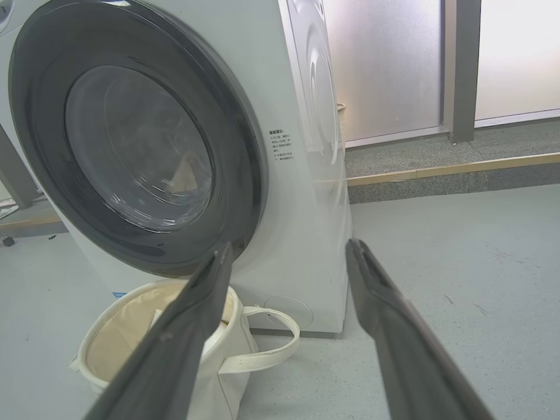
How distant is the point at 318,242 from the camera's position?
504 mm

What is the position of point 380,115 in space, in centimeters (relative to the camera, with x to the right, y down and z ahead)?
(46.5, -43.9, 131.7)

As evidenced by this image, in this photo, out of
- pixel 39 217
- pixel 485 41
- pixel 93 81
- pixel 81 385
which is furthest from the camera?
pixel 39 217

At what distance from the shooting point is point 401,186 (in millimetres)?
1105

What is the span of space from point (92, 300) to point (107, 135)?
2.405 ft

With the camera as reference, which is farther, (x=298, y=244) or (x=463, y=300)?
(x=463, y=300)

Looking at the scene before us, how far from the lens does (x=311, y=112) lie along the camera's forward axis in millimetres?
457

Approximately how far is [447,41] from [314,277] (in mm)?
1136

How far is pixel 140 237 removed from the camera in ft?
1.96

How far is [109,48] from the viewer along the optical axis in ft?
1.38

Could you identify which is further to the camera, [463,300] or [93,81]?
[463,300]

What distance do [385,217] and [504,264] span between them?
397 millimetres

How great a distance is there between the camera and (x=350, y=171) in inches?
46.39

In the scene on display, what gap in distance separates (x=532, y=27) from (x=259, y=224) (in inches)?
52.87

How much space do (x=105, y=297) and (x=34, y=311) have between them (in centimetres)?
30.7

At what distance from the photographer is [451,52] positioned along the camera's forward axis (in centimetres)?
107.6

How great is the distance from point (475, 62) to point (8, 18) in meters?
1.36

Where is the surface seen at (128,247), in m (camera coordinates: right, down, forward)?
(-0.315, 0.079, 0.600)

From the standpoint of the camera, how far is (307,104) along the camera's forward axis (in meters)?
0.44

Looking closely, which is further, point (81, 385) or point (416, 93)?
point (416, 93)

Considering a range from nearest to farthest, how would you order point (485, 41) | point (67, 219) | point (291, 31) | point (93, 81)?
point (291, 31), point (93, 81), point (67, 219), point (485, 41)

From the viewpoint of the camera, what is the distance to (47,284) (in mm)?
1211

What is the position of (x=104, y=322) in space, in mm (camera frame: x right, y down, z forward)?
(-353, 227, 577)
